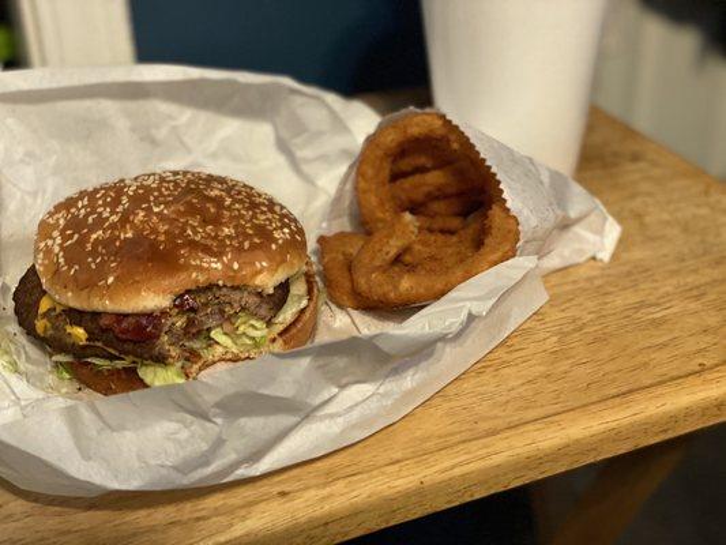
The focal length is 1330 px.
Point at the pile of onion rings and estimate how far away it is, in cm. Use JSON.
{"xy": [418, 218], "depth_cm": 65.3}
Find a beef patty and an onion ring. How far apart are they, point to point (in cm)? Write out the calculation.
Beef patty: pixel (143, 329), depth ≈ 54.1 cm
Onion ring: pixel (418, 279), depth ≈ 58.4 cm
Gap in the image plane ≈ 11.5 cm
Depth gap = 58.4 - 54.1 = 4.3 cm
Total distance = √(gap in the image plane² + depth gap²) = √(11.5² + 4.3²) = 12.3 cm
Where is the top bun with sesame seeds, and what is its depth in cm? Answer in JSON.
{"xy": [165, 241], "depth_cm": 55.2}
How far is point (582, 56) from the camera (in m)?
0.67
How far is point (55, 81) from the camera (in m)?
0.64
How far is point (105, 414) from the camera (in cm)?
49.6
